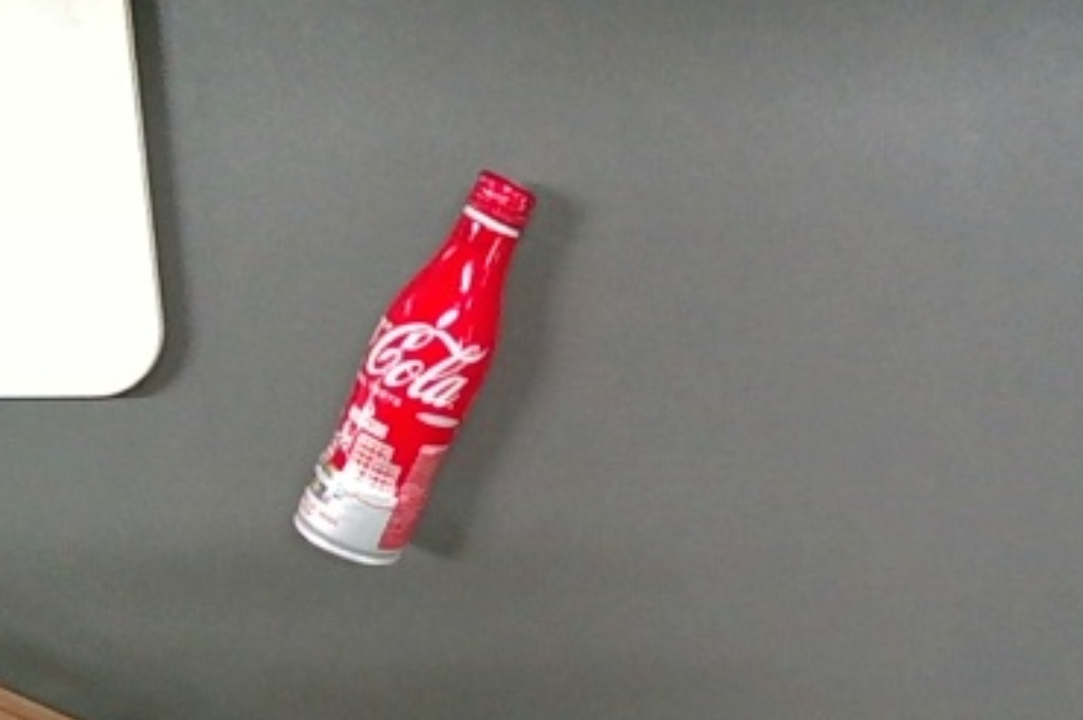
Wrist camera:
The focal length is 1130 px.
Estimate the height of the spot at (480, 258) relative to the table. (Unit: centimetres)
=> ~3.6 cm
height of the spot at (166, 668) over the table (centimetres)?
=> ~0.0 cm
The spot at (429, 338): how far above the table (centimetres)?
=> ~4.8 cm
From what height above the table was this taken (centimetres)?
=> ~54.6 cm
